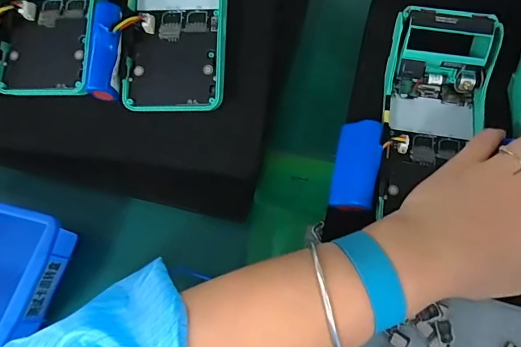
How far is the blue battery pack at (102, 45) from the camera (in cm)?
29.3
